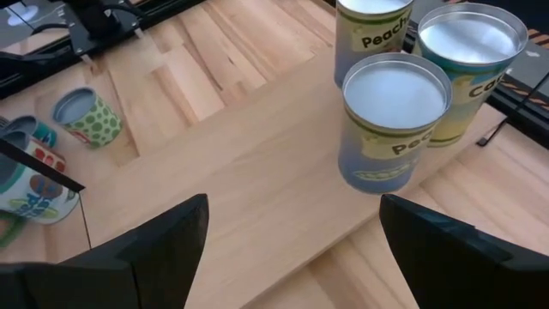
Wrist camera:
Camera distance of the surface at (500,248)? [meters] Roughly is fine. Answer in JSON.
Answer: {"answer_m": 0.06}
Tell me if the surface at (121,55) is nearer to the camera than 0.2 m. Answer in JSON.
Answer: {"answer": false}
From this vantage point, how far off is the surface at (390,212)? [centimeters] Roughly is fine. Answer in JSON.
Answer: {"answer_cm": 10}
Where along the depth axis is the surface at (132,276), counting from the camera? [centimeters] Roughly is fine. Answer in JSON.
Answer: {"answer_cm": 6}
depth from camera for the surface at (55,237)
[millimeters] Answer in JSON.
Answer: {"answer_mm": 334}
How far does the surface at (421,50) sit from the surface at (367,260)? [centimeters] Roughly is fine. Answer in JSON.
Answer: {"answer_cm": 19}
